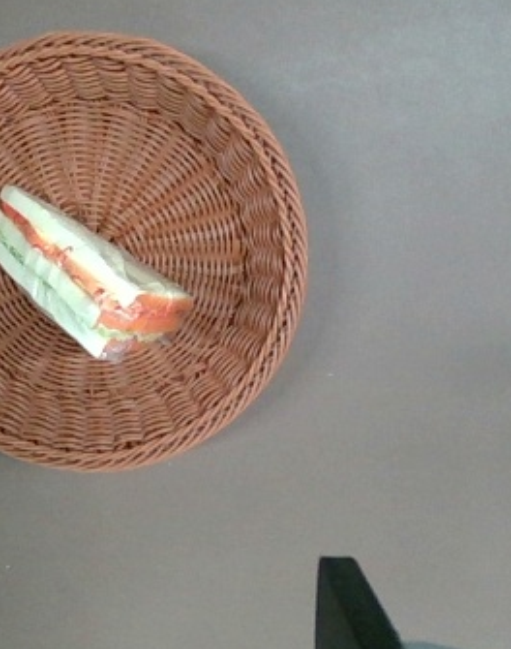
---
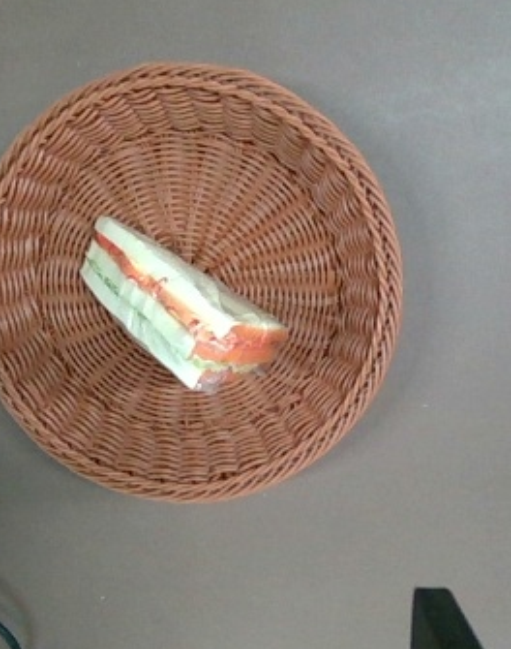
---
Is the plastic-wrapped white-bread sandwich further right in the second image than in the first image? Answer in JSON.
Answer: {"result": "yes"}
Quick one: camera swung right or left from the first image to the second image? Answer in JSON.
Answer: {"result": "left"}
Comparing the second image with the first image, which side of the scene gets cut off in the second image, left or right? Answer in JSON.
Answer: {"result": "right"}
